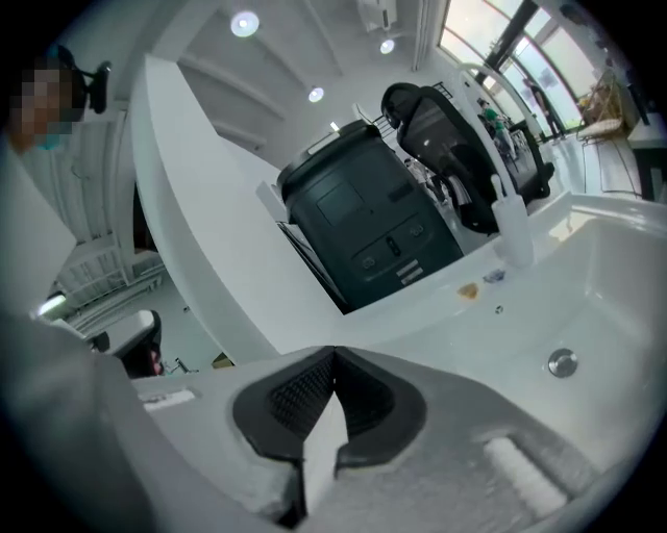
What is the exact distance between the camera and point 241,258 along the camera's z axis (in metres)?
0.278

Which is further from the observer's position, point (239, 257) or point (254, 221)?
point (254, 221)

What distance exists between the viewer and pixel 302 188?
57.4 cm

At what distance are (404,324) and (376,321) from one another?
0.226 feet

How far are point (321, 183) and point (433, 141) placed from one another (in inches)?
23.18

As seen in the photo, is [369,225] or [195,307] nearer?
[195,307]

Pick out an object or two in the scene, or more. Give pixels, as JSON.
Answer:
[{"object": "shiny white sink", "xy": [615, 239]}]

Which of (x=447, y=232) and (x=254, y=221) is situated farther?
(x=447, y=232)

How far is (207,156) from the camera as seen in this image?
299 mm

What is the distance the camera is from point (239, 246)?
28.7 cm

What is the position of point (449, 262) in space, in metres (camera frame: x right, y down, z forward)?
(0.481, -0.018, 0.574)

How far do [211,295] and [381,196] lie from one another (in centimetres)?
60.3

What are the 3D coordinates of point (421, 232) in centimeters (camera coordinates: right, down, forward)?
(33.9, -13.5, 56.3)

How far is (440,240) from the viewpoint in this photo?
1.852 ft

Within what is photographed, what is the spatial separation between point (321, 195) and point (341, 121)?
6013mm

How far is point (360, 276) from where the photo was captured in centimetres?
61.9

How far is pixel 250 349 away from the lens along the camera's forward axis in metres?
0.276

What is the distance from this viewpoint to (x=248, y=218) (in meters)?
0.340
